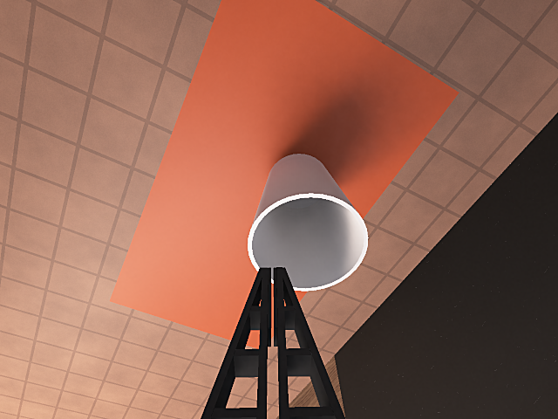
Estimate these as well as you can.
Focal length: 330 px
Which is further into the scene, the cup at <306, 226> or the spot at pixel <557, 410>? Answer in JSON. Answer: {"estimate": "spot at pixel <557, 410>"}
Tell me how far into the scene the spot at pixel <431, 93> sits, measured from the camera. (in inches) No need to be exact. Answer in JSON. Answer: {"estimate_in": 12}
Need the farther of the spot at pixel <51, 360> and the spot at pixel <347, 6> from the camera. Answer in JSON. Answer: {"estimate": "spot at pixel <51, 360>"}
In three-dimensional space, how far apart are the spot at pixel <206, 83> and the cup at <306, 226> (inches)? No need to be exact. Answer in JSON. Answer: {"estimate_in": 6}
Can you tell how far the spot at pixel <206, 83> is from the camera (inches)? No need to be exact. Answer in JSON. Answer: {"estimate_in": 11}
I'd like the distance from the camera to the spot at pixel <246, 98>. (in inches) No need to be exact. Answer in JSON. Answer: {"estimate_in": 11}
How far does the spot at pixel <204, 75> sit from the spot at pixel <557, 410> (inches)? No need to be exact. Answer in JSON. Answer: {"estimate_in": 26}
